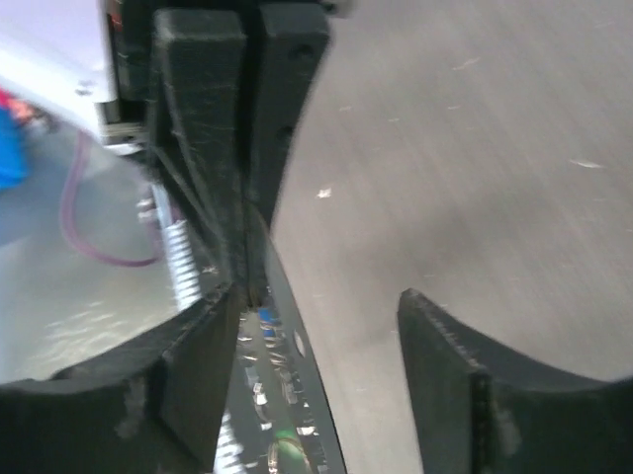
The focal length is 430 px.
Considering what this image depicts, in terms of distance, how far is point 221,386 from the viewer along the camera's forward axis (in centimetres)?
12.1

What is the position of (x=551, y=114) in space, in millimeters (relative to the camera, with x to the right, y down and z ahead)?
(264, -138, 472)

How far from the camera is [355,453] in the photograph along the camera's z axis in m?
0.438

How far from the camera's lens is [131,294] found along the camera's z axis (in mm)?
591

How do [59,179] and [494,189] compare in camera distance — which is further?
[59,179]

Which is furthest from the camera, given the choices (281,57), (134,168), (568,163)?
(134,168)

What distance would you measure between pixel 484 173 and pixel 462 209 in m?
0.049

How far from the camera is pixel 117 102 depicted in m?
0.177

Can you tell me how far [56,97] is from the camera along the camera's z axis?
15.96 inches

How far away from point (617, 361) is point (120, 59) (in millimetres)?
456

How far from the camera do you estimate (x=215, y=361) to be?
112mm

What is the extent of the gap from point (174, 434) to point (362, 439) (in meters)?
0.406

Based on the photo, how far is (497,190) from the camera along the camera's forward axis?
1.536 feet

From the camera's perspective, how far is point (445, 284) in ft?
1.501

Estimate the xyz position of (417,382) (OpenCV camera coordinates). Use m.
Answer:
(0.026, 0.038, 0.109)

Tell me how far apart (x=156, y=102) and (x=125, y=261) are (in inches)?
20.20

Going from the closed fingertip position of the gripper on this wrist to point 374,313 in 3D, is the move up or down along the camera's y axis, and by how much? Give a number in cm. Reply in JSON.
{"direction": "down", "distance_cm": 6.5}

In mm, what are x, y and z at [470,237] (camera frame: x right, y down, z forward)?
(168, 1, 464)

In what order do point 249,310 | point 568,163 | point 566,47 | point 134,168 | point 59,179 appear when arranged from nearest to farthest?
point 249,310 → point 568,163 → point 566,47 → point 134,168 → point 59,179

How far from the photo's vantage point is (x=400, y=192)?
506 millimetres

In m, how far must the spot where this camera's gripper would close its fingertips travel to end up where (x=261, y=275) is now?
0.039

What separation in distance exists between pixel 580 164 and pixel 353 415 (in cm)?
36.0

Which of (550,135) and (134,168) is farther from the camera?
(134,168)

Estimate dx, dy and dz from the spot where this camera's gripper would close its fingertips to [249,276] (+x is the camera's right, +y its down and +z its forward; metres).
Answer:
(-0.028, -0.004, 0.030)

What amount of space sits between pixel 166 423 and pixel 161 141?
0.413 ft

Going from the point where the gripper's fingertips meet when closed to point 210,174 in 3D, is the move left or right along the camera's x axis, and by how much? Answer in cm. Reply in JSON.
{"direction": "left", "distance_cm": 3.8}

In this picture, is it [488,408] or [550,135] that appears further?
[550,135]
